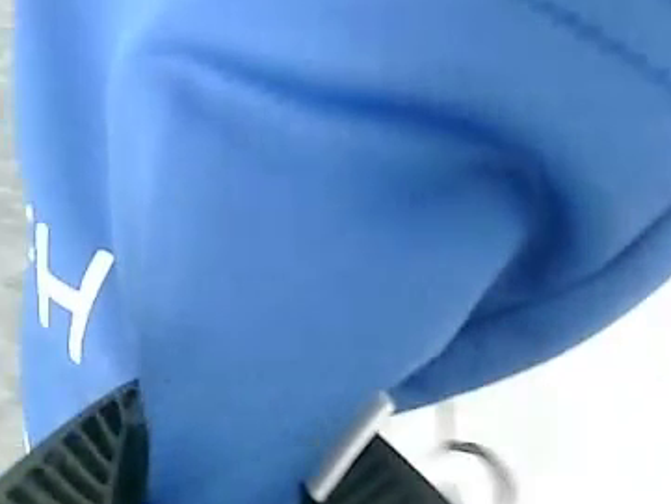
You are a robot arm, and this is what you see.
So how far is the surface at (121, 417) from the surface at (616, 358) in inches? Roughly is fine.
approx. 6 inches
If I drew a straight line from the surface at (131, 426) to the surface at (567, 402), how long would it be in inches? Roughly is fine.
approx. 6 inches
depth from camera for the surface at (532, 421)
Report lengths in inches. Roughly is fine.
approx. 9 inches
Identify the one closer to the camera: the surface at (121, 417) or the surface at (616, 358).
the surface at (121, 417)
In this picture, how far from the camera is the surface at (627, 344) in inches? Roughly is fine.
approx. 9 inches
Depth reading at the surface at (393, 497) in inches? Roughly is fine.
approx. 4 inches
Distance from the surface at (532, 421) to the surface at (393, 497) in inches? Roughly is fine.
approx. 5 inches
